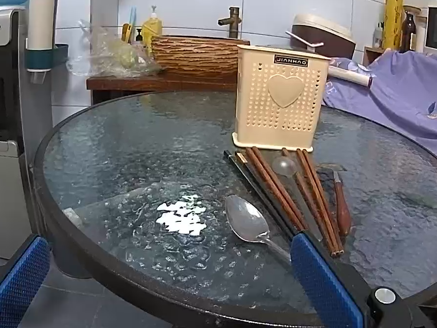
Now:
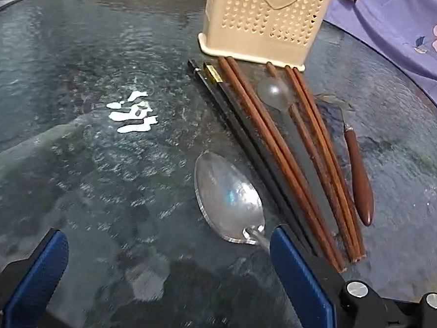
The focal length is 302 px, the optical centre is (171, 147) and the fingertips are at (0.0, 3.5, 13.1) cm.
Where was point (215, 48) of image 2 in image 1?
[243, 142]
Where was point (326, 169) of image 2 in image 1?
[317, 208]
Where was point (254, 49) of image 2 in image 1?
[272, 140]
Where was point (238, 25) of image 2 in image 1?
[258, 123]
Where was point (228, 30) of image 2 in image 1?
[252, 127]
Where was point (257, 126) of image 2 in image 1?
[270, 186]
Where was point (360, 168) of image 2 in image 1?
[343, 205]
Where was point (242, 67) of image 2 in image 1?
[263, 153]
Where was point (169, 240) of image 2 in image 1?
[208, 258]
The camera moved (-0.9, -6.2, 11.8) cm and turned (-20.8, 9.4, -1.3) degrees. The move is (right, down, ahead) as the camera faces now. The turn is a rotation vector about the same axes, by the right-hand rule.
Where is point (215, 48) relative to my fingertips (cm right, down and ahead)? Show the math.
Match in image 1: (243, 142)
Lens distortion: too large to triangulate
Depth ≈ 33.1 cm
Right of the camera ≈ 5.0 cm
Down from the camera ≈ -11.3 cm
Offset = (right, down, depth) - fingertips = (5.0, -11.3, 33.1) - (0.0, 3.5, 13.1) = (5.0, -14.8, 20.0) cm
Would closing now pinch that exact spot? no
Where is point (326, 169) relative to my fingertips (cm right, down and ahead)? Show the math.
Match in image 1: (317, 208)
Lens distortion: too large to triangulate
Depth ≈ 21.0 cm
Right of the camera ≈ 11.9 cm
Down from the camera ≈ 1.7 cm
Offset = (right, down, depth) - fingertips = (11.9, 1.7, 21.0) - (0.0, 3.5, 13.1) = (11.9, -1.8, 7.9) cm
Would closing now pinch that exact spot? no
